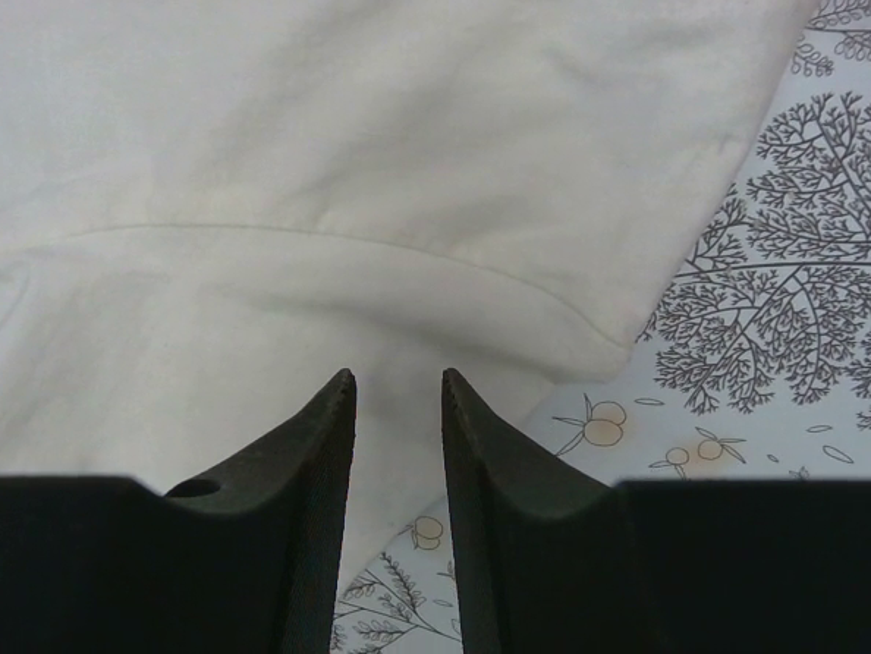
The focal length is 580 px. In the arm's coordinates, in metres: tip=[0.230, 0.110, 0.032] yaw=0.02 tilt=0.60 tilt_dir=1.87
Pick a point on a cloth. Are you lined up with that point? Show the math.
Cloth: pixel (236, 173)
Spot straight below the gripper: (413, 350)
Error right in the picture ≈ -0.051 m
Error up in the picture ≈ 0.051 m
Picture right, in the arm's axes = (cos(yaw), sin(yaw)) = (cos(0.02), sin(0.02)) = (1.000, 0.020)
Picture up, in the arm's axes = (-sin(yaw), cos(yaw)) = (-0.020, 1.000)
Move = error right × picture right + error up × picture up = -0.051 × (1.000, 0.020) + 0.051 × (-0.020, 1.000) = (-0.052, 0.050) m
Target = tip + move = (0.230, 0.110) + (-0.052, 0.050) = (0.178, 0.160) m
Distance to move = √((-0.052)² + 0.050²) = 0.072 m
Lined up (within 0.02 m)? 0.072 ≥ 0.02, so no
